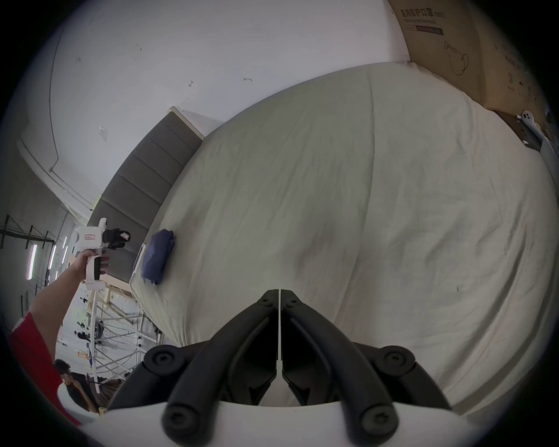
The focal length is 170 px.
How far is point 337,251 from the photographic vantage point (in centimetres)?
20.0

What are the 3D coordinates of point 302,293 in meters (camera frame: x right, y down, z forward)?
(0.030, 0.088, 0.196)

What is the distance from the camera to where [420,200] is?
0.549ft

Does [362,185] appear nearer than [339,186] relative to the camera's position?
Yes

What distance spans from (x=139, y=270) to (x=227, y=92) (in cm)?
112.0

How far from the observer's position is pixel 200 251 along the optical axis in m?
0.352

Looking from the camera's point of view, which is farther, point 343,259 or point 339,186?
point 339,186

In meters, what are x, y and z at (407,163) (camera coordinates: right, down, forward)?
(0.201, -0.096, 0.198)

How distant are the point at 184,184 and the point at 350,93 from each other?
30.79 inches

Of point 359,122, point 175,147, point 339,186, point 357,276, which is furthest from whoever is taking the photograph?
point 175,147

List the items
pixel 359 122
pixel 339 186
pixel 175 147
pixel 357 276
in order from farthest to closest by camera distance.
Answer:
pixel 175 147
pixel 359 122
pixel 339 186
pixel 357 276

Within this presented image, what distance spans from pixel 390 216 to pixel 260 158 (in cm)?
34.2

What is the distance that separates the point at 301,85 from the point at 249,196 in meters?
0.739

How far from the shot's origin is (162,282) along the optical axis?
0.395 m

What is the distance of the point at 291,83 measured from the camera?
713 millimetres

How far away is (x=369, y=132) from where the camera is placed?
10.48 inches

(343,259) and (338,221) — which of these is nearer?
(343,259)

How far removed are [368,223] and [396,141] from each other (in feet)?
0.586

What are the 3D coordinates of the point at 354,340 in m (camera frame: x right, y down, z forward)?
(0.081, 0.126, 0.139)

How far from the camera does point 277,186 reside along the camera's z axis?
12.54 inches

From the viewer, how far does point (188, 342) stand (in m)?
0.241

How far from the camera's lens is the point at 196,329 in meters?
0.249

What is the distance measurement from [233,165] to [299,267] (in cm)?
39.2
